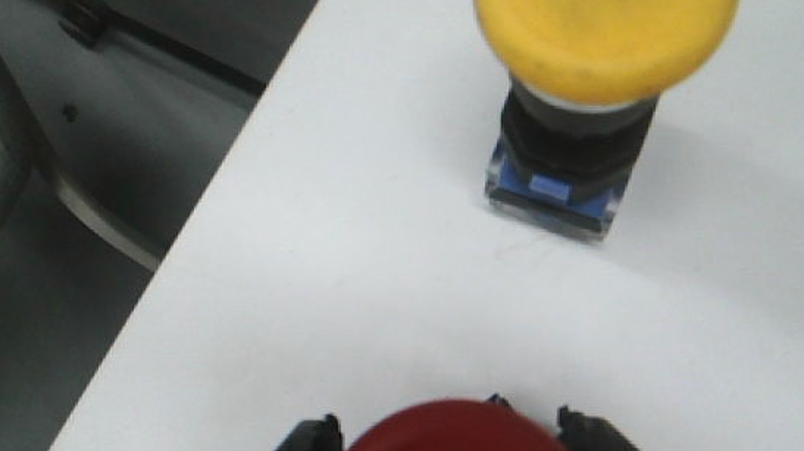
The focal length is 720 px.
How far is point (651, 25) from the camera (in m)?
0.100
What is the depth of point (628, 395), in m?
0.164
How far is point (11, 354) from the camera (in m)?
0.948
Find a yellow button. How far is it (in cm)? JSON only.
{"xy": [587, 41], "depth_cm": 10.1}
